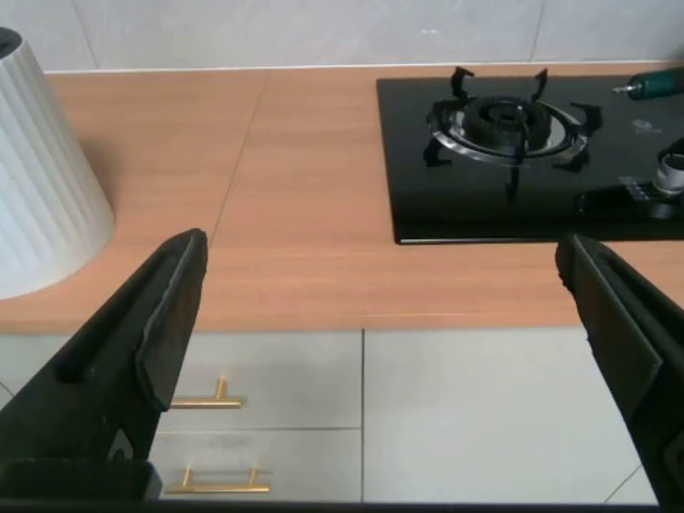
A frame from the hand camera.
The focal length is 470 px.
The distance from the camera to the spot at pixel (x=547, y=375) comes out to 21.0 inches.
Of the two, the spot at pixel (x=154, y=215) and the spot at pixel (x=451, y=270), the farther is the spot at pixel (x=154, y=215).
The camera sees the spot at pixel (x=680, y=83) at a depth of 21.7 inches.
